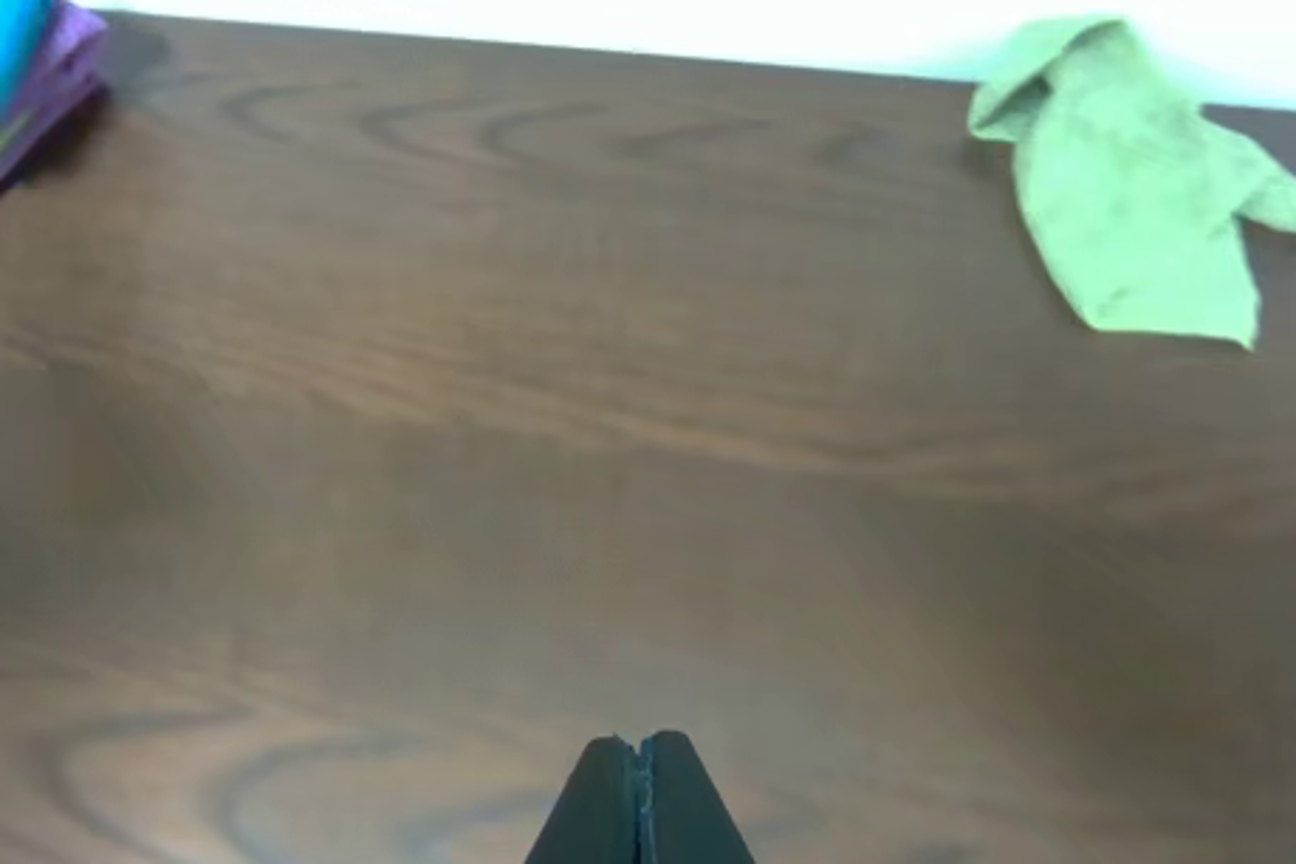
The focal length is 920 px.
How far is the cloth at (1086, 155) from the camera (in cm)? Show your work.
Actual span ≈ 21.9 cm
Endpoints: (995, 73), (1257, 309)
Span in pixels = √((1257 - 995)² + (309 - 73)²) = 353 px
Distance = focal length × actual span / span in pixels = 920 × 21.9 / 353 = 57.1 cm
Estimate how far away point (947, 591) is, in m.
0.471
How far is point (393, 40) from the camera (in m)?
0.710
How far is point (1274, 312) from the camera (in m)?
0.548
